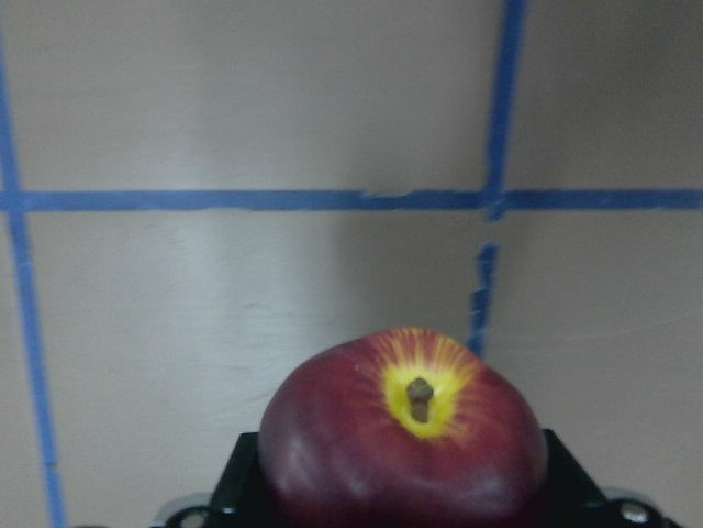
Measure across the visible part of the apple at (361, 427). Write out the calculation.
Physical span ≈ 7.7 cm
Endpoints: (260, 427), (539, 427)
Span in pixels = 539 - 260 = 279 px
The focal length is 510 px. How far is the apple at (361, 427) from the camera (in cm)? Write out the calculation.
Distance = focal length × physical span / span in pixels = 510 × 7.7 / 279 = 14.1 cm
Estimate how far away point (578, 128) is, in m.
0.244
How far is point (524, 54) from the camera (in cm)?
23.4
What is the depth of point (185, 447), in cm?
29.8
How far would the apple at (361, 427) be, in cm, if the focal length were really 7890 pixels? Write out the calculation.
Distance = focal length × physical span / span in pixels = 7890 × 7.7 / 279 = 217.8 cm
